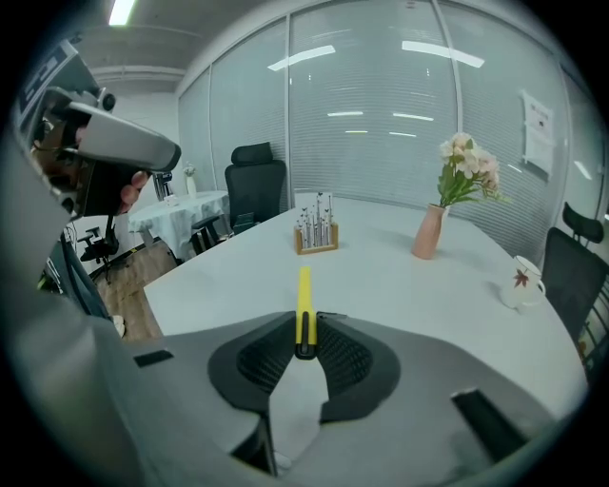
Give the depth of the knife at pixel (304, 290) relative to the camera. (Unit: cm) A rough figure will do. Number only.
14
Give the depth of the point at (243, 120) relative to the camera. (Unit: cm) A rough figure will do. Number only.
104
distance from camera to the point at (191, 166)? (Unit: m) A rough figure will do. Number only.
1.02
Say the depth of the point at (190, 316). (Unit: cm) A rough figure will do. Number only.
18
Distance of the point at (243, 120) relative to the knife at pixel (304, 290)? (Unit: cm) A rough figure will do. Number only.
160
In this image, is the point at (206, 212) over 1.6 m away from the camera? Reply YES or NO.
NO
